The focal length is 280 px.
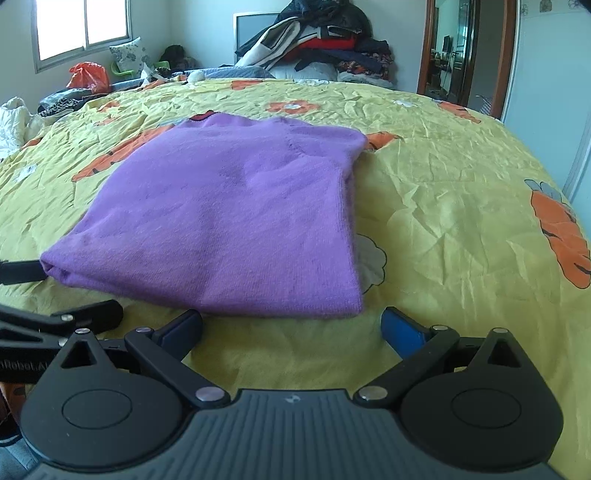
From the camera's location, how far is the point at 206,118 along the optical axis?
386mm

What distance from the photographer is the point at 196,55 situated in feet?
8.043

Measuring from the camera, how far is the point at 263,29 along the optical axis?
81.37 inches

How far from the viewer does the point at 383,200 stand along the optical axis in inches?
9.26

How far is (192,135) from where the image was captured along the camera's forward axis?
28.1 centimetres

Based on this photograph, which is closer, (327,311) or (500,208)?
(327,311)

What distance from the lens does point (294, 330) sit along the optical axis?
140 millimetres

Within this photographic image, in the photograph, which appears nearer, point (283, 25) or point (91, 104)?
point (91, 104)

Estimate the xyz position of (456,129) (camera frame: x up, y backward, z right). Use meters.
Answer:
(0.207, -0.425, 0.298)

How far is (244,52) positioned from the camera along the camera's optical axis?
2040 millimetres

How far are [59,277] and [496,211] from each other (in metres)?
0.394

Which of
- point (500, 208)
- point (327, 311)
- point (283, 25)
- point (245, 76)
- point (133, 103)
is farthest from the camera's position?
point (283, 25)

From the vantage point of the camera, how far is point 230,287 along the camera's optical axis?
144 millimetres

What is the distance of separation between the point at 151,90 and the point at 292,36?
1.403 m

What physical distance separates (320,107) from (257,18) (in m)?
2.449

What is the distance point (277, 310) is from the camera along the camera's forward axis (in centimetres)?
13.6

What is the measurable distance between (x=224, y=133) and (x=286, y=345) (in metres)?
0.249

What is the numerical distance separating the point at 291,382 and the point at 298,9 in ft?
7.612

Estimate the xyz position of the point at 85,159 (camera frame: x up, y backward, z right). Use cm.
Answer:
(13.6, -34.8, -34.4)

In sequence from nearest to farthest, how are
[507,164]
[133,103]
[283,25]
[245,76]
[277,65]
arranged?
[507,164]
[133,103]
[245,76]
[283,25]
[277,65]

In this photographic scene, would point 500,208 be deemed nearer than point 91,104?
Yes

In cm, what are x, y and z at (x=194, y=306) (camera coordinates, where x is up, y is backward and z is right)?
(-3.6, -14.1, -5.5)

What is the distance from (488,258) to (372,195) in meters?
0.116
